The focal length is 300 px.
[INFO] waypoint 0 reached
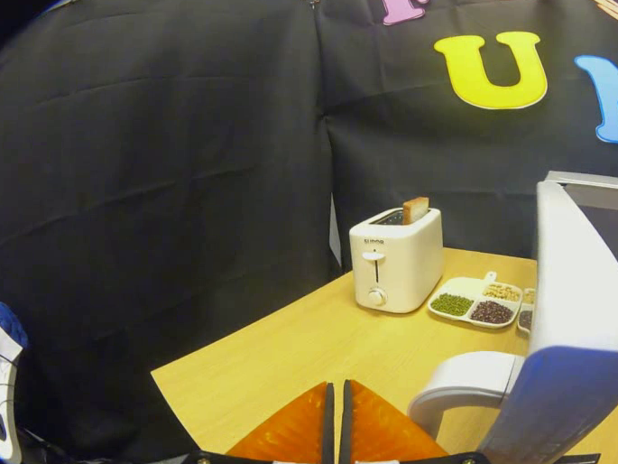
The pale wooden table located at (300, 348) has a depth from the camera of 43.7 centimetres.
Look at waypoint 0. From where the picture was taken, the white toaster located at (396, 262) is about 45.1 centimetres away.
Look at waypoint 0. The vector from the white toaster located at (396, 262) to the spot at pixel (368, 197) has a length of 56.8 centimetres.
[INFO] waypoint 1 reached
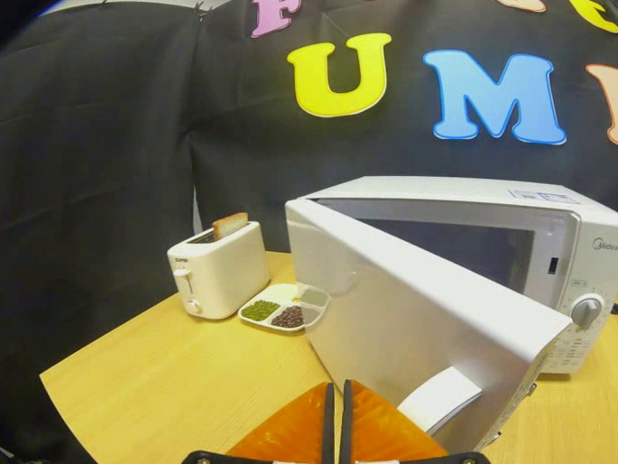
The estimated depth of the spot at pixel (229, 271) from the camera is 57.1 centimetres.
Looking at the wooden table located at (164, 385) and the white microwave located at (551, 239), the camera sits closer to the white microwave.
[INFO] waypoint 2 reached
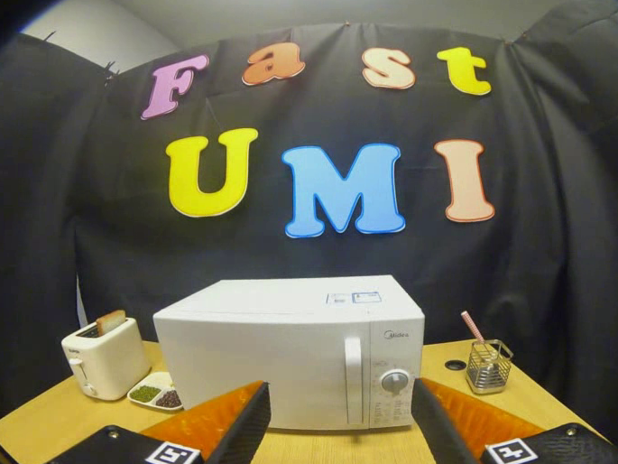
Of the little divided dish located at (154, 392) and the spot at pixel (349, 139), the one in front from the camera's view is the little divided dish located at (154, 392).
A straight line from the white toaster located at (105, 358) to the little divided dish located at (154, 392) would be 13.9 centimetres long.
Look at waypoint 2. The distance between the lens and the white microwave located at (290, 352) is 35.5 centimetres.
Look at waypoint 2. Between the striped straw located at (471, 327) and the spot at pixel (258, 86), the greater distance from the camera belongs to the spot at pixel (258, 86).
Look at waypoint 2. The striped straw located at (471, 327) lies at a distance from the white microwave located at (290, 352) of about 37.3 centimetres.
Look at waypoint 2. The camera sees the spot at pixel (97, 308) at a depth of 88.5 centimetres.
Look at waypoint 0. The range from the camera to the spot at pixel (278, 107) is 87.6 centimetres.
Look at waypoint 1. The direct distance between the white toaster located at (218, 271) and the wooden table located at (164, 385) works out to 25.9 centimetres.
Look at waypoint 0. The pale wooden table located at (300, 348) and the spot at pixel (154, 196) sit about 55.9 centimetres from each other.
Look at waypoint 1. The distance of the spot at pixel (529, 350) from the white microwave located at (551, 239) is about 22.5 centimetres.
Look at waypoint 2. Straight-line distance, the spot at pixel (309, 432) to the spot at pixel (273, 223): 63.1 centimetres.
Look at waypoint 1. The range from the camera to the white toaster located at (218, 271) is 53.8 centimetres.
